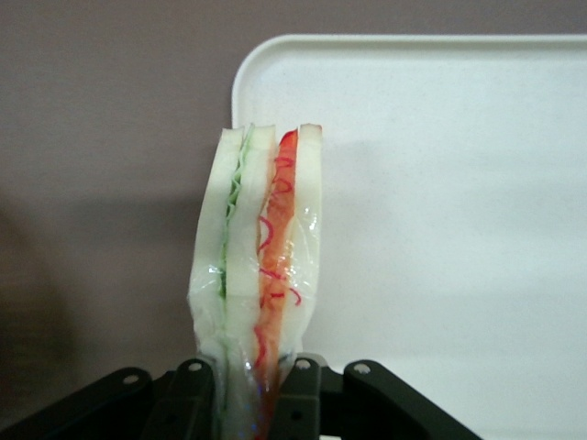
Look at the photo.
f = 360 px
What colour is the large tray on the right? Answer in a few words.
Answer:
White or off-white
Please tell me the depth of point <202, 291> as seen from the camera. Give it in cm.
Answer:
12.7 cm.
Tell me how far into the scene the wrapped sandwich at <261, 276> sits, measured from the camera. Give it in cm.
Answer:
12.3 cm.
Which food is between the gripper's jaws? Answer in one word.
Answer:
Sandwich
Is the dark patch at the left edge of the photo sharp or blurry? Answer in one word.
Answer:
Blurry
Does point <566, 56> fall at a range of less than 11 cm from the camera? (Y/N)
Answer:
N.
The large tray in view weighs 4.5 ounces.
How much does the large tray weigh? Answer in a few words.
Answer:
4.5 ounces
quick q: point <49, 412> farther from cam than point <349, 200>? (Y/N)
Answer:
N.
